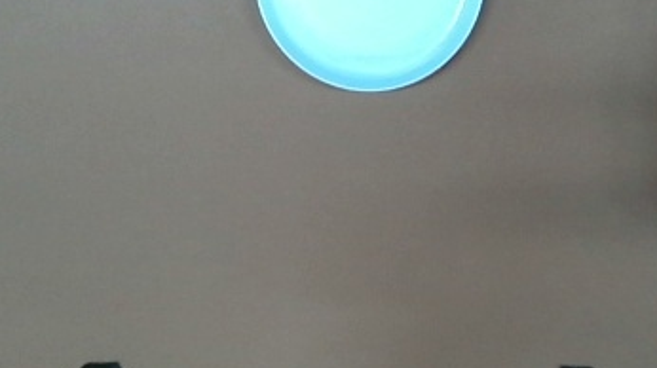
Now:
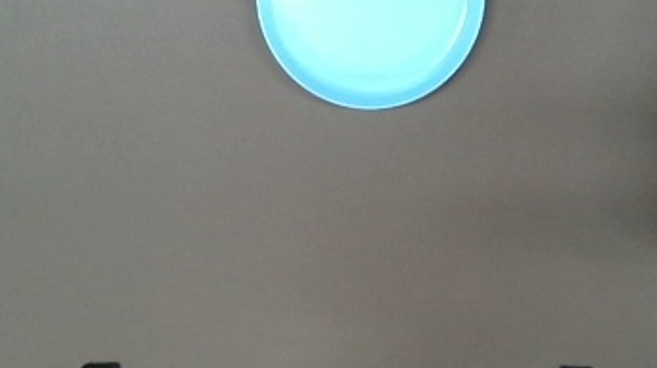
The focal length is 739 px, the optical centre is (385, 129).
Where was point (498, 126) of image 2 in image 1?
[500, 107]
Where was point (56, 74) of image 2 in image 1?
[54, 61]
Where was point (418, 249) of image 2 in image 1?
[421, 232]
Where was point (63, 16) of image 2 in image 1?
[61, 1]
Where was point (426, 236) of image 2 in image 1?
[428, 218]
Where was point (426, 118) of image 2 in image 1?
[427, 100]
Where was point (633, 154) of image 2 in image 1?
[636, 134]
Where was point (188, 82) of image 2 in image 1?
[188, 67]
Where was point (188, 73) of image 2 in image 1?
[188, 57]
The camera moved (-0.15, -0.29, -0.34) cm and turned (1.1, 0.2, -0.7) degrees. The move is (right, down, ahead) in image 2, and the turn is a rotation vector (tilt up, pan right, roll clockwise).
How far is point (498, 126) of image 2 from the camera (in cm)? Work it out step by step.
Same point in image 1: (500, 107)
Lens distortion: small
With the camera's turn undone = (500, 107) rotated by (-1.1, -0.2, 0.7) degrees = (497, 123)
Shift in y = 123 - 126 = -3 px, too small to triangulate
Depth ≈ 63.1 cm
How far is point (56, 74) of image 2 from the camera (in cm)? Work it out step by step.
Same point in image 1: (54, 61)
Lens distortion: small
With the camera's turn undone = (54, 61) rotated by (-1.1, -0.2, 0.7) degrees = (52, 71)
Shift in x = 52 - 56 = -4 px, too small to triangulate
Depth ≈ 63.3 cm
